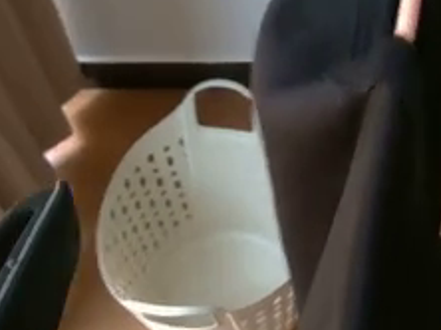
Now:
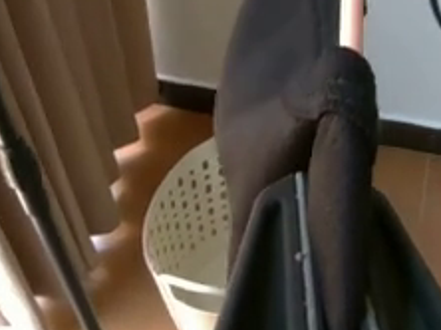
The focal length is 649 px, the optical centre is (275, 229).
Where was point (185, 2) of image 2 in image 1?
out of view
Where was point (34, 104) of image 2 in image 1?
out of view
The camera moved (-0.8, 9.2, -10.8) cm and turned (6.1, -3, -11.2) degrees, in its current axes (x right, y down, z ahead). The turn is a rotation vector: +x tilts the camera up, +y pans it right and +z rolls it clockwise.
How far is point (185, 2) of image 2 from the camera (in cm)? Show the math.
Same point in image 1: out of view, so can't triangulate
Depth by eye ≈ 160.9 cm
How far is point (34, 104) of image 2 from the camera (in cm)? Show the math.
Same point in image 1: out of view, so can't triangulate
Depth by eye ≈ 108.0 cm
